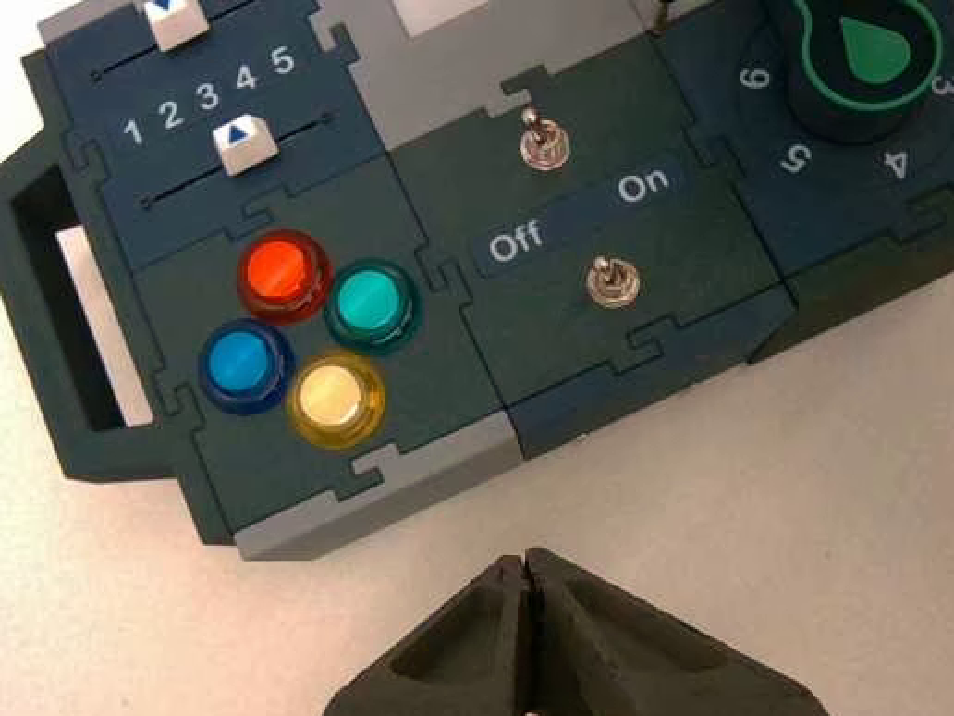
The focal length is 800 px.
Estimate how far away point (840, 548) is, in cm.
32.6
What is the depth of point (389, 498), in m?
0.262
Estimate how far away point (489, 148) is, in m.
0.272
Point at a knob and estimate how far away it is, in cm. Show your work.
Position in the image: (862, 45)
Edges: (788, 72), (938, 72)
Size in the image = 938 − 788 = 150 px
Actual size ≈ 4.3 cm
Depth = focal length × actual size / size in the image = 800 × 4.3 / 150 = 22.9 cm
